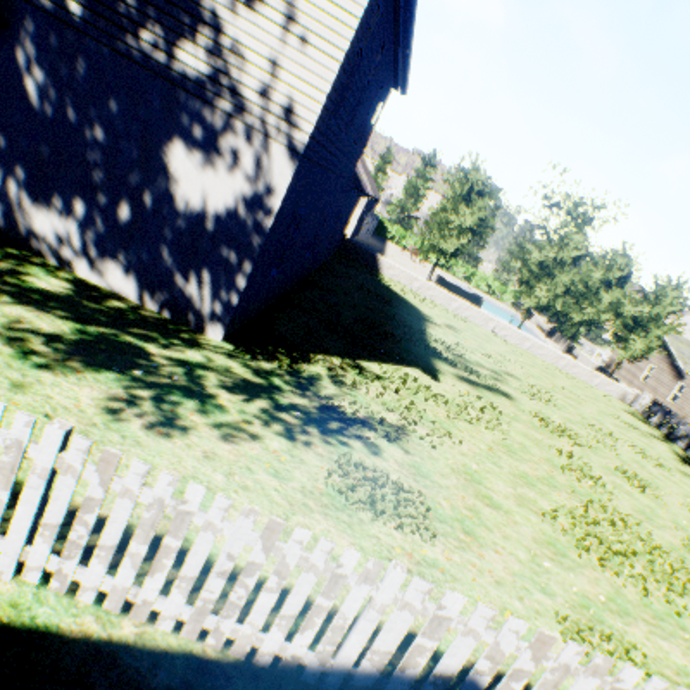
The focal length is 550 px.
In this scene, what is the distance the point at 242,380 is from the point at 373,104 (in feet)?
33.0

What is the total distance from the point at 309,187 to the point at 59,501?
9003mm

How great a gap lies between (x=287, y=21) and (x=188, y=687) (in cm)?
897

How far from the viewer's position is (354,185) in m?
19.3

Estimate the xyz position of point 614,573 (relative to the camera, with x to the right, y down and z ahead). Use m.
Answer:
(4.62, 3.92, 8.58)

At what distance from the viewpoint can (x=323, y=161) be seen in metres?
12.0

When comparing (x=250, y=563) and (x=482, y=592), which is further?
(x=482, y=592)

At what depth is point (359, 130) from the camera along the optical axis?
15.1 metres

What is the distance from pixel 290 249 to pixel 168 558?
1009cm

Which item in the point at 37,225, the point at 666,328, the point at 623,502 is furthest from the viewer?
the point at 666,328

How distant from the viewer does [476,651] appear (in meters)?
5.41

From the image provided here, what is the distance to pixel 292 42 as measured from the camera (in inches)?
361

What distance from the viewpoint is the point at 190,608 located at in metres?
4.17

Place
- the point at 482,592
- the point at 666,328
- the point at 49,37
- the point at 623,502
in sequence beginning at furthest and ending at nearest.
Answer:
the point at 666,328, the point at 623,502, the point at 49,37, the point at 482,592

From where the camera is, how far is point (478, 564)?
7023mm

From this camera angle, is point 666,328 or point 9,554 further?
point 666,328

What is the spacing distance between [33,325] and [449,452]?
273 inches

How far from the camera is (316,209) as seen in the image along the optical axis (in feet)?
47.6

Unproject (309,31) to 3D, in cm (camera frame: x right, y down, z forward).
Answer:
(-45, -475, 911)

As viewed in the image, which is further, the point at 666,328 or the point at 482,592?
the point at 666,328

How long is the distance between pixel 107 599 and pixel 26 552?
64cm

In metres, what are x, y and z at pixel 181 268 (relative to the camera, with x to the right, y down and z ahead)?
(-2.70, -1.26, 10.16)

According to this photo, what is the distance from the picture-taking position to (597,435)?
18.8 metres
